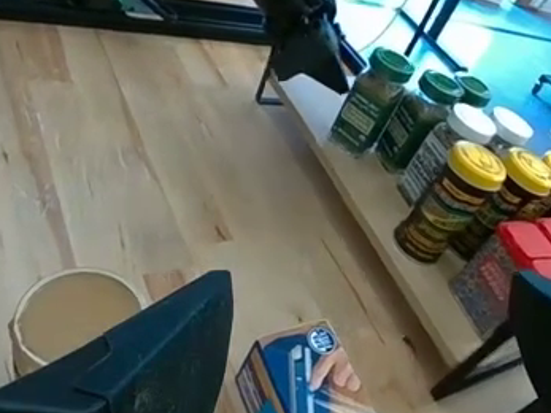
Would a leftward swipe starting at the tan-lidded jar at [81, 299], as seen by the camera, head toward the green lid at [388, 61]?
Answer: no
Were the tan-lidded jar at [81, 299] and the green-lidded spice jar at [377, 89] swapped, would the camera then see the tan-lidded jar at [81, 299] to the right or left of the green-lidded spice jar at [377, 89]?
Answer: right
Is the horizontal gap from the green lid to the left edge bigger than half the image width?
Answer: yes
